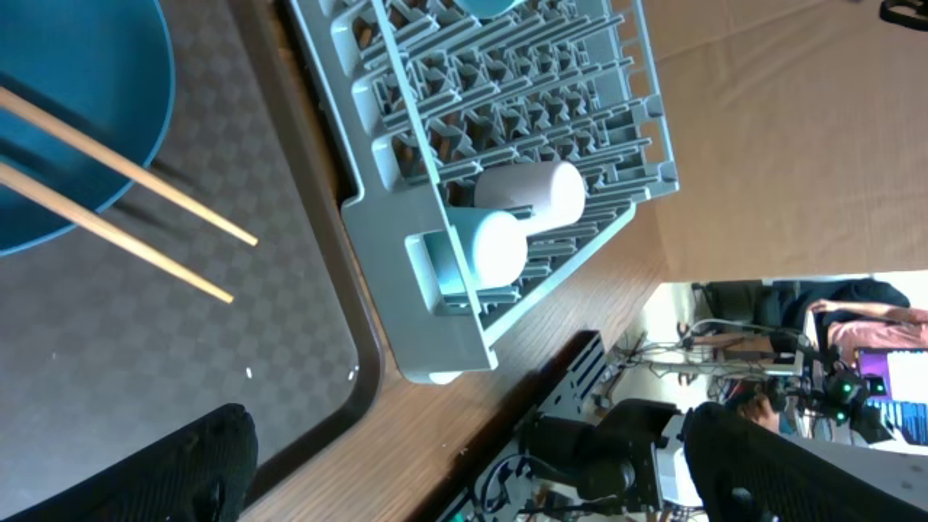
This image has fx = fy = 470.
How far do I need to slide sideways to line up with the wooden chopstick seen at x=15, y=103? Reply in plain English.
For the wooden chopstick seen at x=15, y=103: 19.2 centimeters left.
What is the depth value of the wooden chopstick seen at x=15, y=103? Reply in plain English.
Roughly 19.9 centimeters.
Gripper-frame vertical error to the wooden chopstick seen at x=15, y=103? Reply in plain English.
4.5 centimeters up relative to the gripper axis.
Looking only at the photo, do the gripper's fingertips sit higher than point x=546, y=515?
Yes.
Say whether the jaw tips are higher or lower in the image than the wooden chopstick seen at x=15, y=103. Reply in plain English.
In the image, the jaw tips appear lower than the wooden chopstick seen at x=15, y=103.
